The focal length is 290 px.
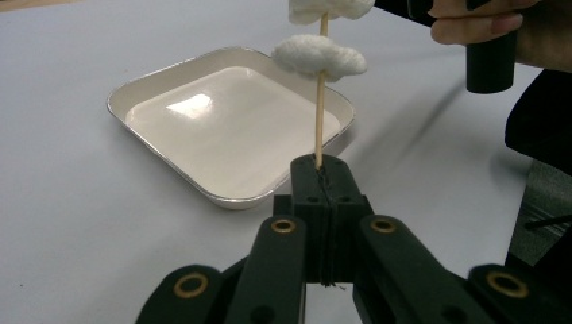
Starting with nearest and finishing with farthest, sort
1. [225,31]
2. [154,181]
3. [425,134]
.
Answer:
[154,181] < [425,134] < [225,31]

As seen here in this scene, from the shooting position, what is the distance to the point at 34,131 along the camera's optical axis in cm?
20.4

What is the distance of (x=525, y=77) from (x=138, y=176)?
1.522 ft

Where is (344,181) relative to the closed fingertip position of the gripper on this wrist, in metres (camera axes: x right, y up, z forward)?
(0.009, 0.001, -0.021)

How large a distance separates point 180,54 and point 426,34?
0.36 metres

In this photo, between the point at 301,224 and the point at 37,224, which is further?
the point at 37,224

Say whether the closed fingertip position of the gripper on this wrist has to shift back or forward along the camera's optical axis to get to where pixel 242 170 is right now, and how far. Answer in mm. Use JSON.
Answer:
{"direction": "forward", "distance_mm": 89}

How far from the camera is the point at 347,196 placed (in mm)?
83

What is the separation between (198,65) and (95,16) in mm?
175

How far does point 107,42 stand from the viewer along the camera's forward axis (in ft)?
0.98

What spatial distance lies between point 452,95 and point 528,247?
0.94 metres

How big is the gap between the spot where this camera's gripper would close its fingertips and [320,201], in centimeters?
3.2

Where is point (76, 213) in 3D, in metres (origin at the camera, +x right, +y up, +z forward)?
(-0.119, -0.029, 0.165)

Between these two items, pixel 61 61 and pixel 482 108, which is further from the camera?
pixel 482 108

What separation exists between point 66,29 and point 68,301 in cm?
29.9

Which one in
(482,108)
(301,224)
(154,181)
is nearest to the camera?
(301,224)

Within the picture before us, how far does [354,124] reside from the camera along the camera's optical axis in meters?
0.26

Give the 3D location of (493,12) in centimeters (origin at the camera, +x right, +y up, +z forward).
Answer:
(11.2, 8.1, 15.8)

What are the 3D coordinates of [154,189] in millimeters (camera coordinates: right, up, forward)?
(-83, -17, 184)

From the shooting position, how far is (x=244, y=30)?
365mm

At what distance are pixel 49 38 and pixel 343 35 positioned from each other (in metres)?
0.34

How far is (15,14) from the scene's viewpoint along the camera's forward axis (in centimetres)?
31.4

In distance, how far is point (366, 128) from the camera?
25.7 cm

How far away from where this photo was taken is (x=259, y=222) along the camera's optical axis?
17.7cm

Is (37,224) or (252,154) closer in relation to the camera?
(37,224)

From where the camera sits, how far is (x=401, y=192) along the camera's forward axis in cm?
21.0

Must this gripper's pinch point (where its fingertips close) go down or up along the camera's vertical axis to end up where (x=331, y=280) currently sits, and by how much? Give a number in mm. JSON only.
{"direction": "down", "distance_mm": 26}
